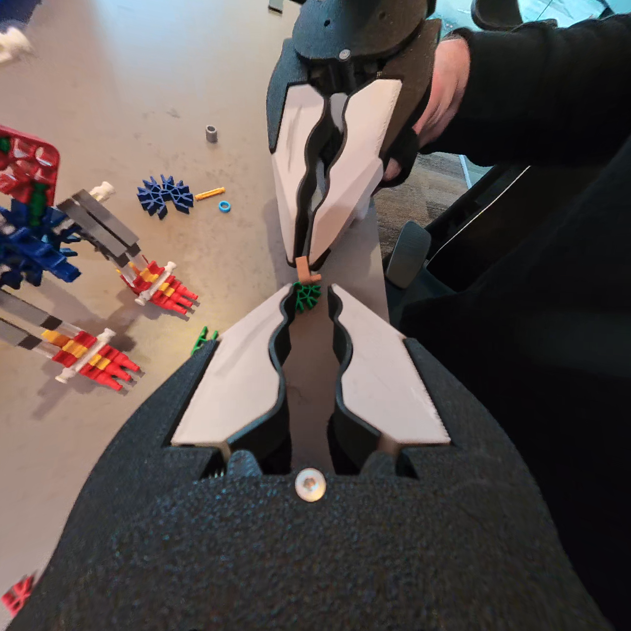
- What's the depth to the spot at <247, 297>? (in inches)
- 7.9 in.
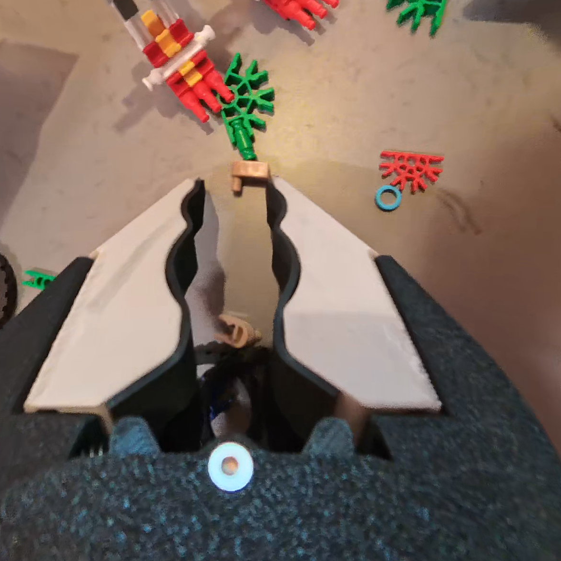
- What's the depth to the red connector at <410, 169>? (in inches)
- 5.9 in.
